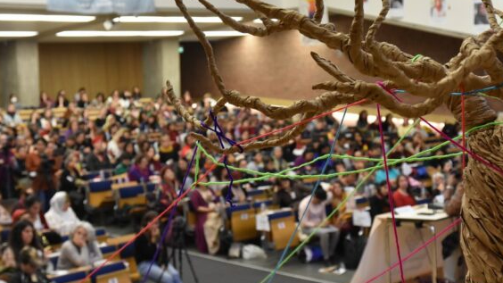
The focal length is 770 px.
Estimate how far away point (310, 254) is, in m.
9.242
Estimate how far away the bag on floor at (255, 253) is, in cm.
945.3
